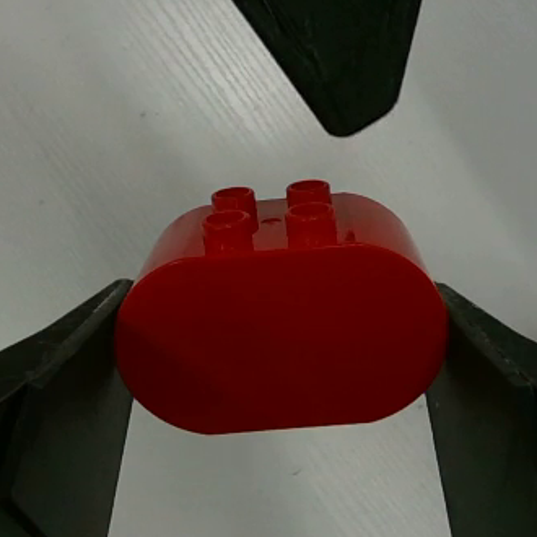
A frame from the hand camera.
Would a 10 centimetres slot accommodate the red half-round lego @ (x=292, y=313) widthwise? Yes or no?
yes
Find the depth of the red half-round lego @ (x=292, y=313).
11.6 centimetres
